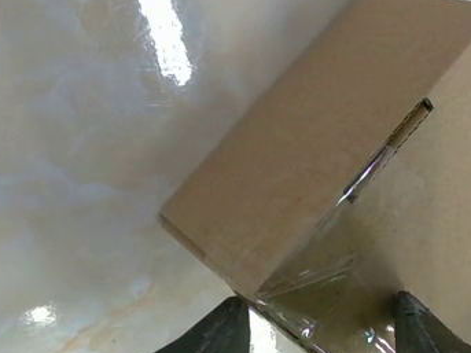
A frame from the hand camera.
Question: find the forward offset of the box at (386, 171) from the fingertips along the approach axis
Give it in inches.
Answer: Approximately 0.4 in.

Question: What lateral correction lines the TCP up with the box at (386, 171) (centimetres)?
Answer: Right by 1.5 cm.

